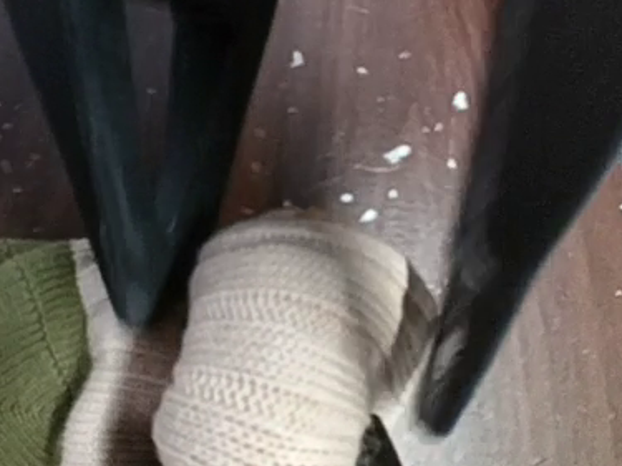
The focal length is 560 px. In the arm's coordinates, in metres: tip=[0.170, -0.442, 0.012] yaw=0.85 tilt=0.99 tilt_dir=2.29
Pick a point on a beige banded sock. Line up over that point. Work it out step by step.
Beige banded sock: at (309, 314)
Going straight down, the gripper lands at: (279, 440)
Gap right in the picture ≈ -0.002 m
Gap up in the picture ≈ 0.017 m
Picture right, in the arm's axes = (cos(yaw), sin(yaw)) = (cos(0.85), sin(0.85)) = (0.660, 0.751)
Picture up, in the arm's axes = (-sin(yaw), cos(yaw)) = (-0.751, 0.660)
Move = gap right × picture right + gap up × picture up = -0.002 × (0.660, 0.751) + 0.017 × (-0.751, 0.660) = (-0.014, 0.010) m
New position = tip + move = (0.170, -0.442) + (-0.014, 0.010) = (0.156, -0.432) m
Distance to move = √((-0.014)² + 0.010²) = 0.017 m
Lined up already (within 0.02 m)? 0.017 < 0.02, so yes
